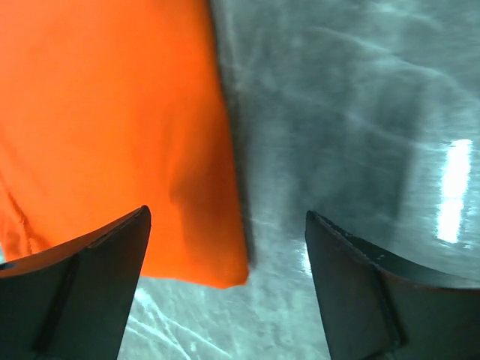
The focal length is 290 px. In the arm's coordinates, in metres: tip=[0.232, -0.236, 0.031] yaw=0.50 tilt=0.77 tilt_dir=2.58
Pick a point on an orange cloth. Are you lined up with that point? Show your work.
Orange cloth: pixel (114, 121)
Going straight down, the gripper lands at: (243, 206)
Gap right in the picture: about -0.081 m
Gap up in the picture: about 0.046 m
Picture right, in the arm's axes = (cos(yaw), sin(yaw)) = (cos(0.50), sin(0.50)) = (0.878, 0.479)
Picture up, in the arm's axes = (-sin(yaw), cos(yaw)) = (-0.479, 0.878)
Move = gap right * picture right + gap up * picture up = -0.081 * (0.878, 0.479) + 0.046 * (-0.479, 0.878) = (-0.093, 0.002) m
Target = tip + move = (0.232, -0.236) + (-0.093, 0.002) = (0.139, -0.234) m
Distance to move = sqrt((-0.093)^2 + 0.002^2) = 0.093 m
Lined up (within 0.02 m)? 0.093 >= 0.02, so no
